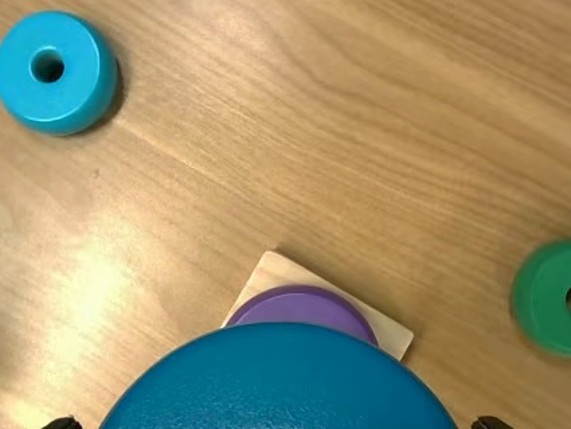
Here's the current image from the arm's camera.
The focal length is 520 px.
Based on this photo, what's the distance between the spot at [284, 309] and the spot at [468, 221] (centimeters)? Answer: 11.1 cm
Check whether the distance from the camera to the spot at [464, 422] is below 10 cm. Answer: No
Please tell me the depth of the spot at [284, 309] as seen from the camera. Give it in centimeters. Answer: 23.3 cm
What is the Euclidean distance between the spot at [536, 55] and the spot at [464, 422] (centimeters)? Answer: 19.6 cm
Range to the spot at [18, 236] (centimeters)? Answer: 28.0 cm
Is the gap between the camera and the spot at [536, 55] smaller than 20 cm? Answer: No
